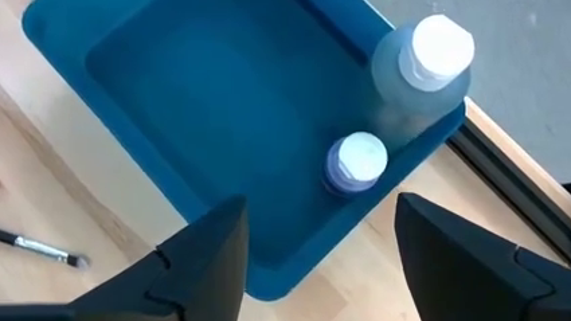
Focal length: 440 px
Input: Tell me if the point at (35, 104) is beyond 10 inches from the camera. Answer yes or no.
Output: yes
Input: Please compute the straight-line distance between the point at (153, 265) and the point at (509, 69). Answer in inches. Roughly is fine. Reply in plain English.
Output: Looks like 54 inches.
Input: the depth at the point at (53, 35) (inches)? Roughly is fine. Reply in plain English.
Output: 12 inches.
Input: Please tell me the depth of the point at (509, 69) as seen from the camera. Answer in inches. Roughly is fine. Reply in plain English.
Output: 49 inches or so.
Input: What depth does the camera see the point at (441, 18) at (inches)? Roughly is fine. Reply in plain English.
Output: 7 inches from the camera.
Input: Work out how far the point at (438, 228) is from the camera's viewpoint. Answer in inches. Roughly is fine. Reply in plain English.
Output: Somewhere near 3 inches.
Input: Range to the point at (153, 265) (inches)? Roughly is fine. Reply in plain English.
Output: Estimated at 3 inches.
Input: What distance separates the point at (337, 18) from the camera (inches)? Roughly is fine. Reply in plain English.
Output: I'd estimate 13 inches.
